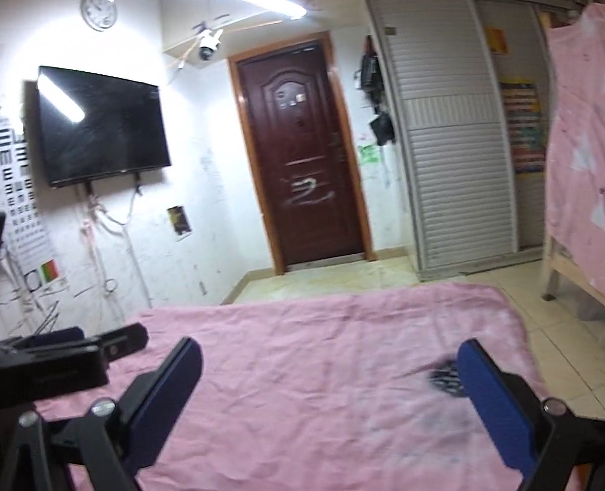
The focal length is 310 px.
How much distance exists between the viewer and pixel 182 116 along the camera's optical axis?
2.129 m

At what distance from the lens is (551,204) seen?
47.67 inches

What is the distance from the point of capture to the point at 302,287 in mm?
2462

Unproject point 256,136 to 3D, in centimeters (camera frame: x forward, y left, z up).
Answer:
(265.8, 42.5, 97.8)

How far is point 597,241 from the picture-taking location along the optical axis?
34.36 inches

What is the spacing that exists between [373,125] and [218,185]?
4.712 ft

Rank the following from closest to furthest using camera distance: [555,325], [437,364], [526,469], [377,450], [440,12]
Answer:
[526,469], [377,450], [437,364], [555,325], [440,12]

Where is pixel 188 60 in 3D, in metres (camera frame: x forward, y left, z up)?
(2.188, 1.000, 1.573)

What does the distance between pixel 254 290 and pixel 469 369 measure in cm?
262.5

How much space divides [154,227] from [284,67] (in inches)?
70.99

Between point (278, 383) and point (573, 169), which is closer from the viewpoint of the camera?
point (278, 383)

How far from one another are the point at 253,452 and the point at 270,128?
2.725 m

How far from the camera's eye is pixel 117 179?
1.408 metres

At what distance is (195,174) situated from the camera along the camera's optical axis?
2.261m

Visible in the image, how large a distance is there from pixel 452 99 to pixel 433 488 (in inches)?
82.28

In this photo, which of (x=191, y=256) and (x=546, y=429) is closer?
(x=546, y=429)

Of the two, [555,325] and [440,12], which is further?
[440,12]

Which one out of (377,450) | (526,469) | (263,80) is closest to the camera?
(526,469)

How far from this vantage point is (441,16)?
1518 mm

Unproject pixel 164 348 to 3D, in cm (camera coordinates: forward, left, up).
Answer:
(37.5, 18.8, -13.5)

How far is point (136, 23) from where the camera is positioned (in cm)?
147.9

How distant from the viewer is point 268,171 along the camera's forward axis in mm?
2726

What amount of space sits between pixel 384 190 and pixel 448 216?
28.33 inches
